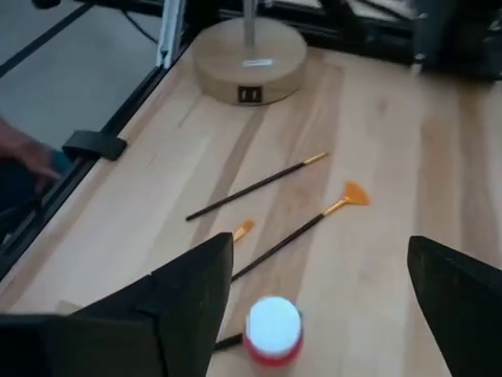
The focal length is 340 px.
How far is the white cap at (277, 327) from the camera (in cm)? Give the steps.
True size ≈ 2.7 cm
Opposite edges: (246, 327), (301, 327)
Apparent size = 301 − 246 = 55 px
Depth = focal length × true size ÷ apparent size = 340 × 2.7 ÷ 55 = 16.7 cm
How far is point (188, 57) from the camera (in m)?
0.453
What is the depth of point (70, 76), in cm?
176.0
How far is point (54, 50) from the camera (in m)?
1.890
